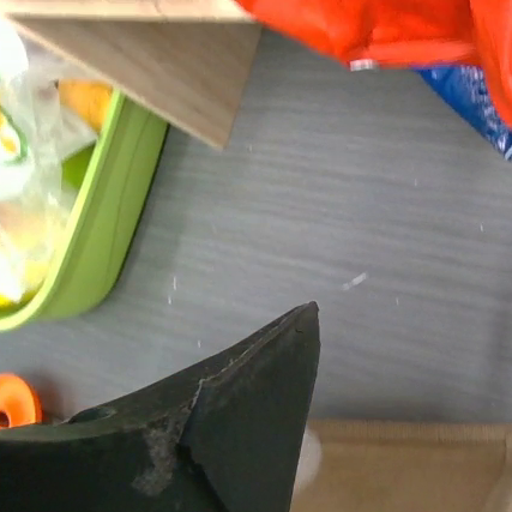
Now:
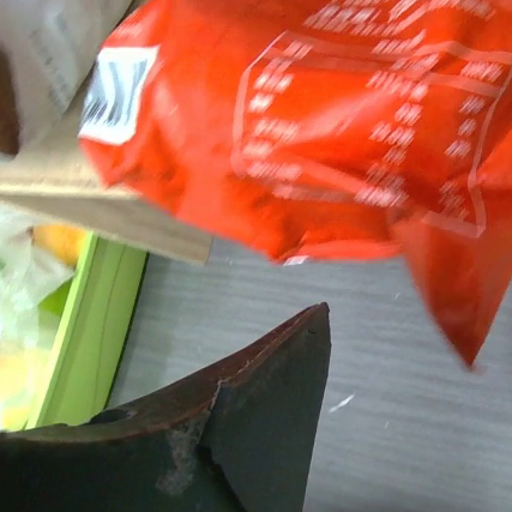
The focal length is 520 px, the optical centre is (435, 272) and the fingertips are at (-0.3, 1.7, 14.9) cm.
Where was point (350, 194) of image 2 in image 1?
out of view
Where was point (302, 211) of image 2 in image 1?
out of view
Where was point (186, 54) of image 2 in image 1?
out of view
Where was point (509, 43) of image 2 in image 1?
out of view
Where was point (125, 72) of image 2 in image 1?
out of view
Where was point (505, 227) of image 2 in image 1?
out of view
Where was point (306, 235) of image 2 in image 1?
[376, 31]
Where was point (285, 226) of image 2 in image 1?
[363, 10]
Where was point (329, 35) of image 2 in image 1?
out of view
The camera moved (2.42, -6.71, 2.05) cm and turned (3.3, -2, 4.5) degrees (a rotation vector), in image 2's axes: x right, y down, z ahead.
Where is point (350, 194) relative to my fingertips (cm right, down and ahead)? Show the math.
In image 1: out of view, so can't triangulate
Depth ~ 13.7 cm
Right of the camera = (x - centre x) * depth / focal length = (350 - 435) * 13.7 / 520 = -2.2 cm
Down from the camera = (y - centre y) * depth / focal length = (194 - 272) * 13.7 / 520 = -2.1 cm
From the fingertips = (right, down, depth) - fingertips = (-2.2, -2.1, 13.7) - (-0.3, 1.7, 14.9) = (-1.9, -3.8, -1.2) cm
Between the fingers? no
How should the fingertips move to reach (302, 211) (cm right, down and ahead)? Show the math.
In image 1: out of view, so can't triangulate
Depth ~ 17.6 cm
Right of the camera = (x - centre x) * depth / focal length = (302 - 435) * 17.6 / 520 = -4.5 cm
Down from the camera = (y - centre y) * depth / focal length = (211 - 272) * 17.6 / 520 = -2.1 cm
From the fingertips = (right, down, depth) - fingertips = (-4.5, -2.1, 17.6) - (-0.3, 1.7, 14.9) = (-4.2, -3.8, 2.7) cm
Between the fingers? no
